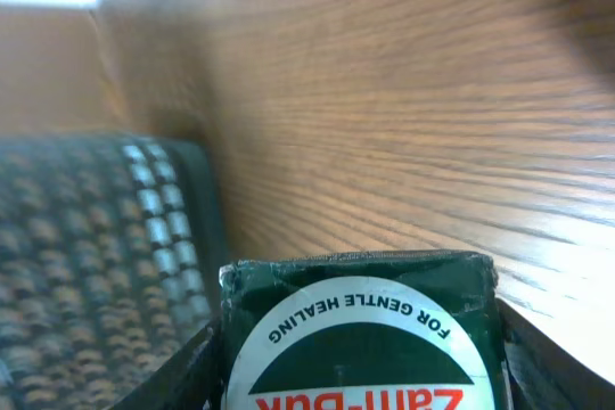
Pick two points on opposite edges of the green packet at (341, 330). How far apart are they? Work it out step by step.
Actual span ≈ 5.5 cm
Edge pixels: (225, 332), (500, 329)
Span in pixels = √((500 - 225)² + (332 - 329)²) = 275 px
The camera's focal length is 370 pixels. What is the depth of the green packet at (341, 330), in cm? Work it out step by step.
Depth = focal length × actual span / span in pixels = 370 × 5.5 / 275 = 7.4 cm
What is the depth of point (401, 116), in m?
0.208
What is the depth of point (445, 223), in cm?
20.6
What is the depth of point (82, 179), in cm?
34.7
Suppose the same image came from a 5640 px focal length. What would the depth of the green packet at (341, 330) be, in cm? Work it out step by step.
Depth = focal length × actual span / span in pixels = 5640 × 5.5 / 275 = 112.8 cm
